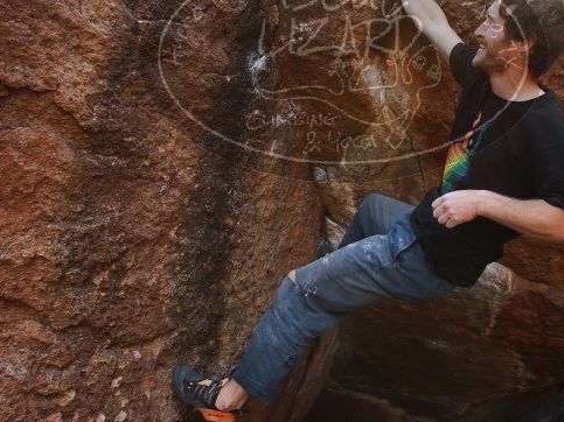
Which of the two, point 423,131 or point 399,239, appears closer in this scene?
point 399,239

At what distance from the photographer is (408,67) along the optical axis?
2098 mm

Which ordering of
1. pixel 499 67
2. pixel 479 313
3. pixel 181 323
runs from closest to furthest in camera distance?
pixel 499 67
pixel 181 323
pixel 479 313

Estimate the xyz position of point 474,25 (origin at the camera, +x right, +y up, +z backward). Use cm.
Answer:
(67, 65, -196)

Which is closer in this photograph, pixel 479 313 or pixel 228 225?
pixel 228 225

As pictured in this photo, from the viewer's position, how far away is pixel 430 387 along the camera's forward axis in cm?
356

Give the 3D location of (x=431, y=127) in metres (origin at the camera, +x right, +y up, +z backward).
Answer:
(0.59, 0.33, -2.25)

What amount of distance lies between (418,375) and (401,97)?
1.96 meters

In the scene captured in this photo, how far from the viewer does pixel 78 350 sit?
1.80 metres

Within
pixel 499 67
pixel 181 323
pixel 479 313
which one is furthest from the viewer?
pixel 479 313

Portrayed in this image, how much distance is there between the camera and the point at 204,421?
2162mm

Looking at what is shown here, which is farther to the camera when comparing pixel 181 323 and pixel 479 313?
pixel 479 313

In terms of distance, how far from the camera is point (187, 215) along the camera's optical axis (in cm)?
197

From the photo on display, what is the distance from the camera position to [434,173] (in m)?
2.39

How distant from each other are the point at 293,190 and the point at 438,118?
2.10 ft

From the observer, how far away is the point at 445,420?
3.78 metres

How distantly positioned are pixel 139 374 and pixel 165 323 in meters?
0.17

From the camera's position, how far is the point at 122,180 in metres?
1.81

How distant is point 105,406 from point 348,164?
1.25 metres

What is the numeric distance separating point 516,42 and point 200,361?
146cm

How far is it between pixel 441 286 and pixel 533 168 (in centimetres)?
51

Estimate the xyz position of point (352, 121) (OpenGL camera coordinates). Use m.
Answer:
(0.28, 0.35, -2.28)

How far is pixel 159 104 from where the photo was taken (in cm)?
183
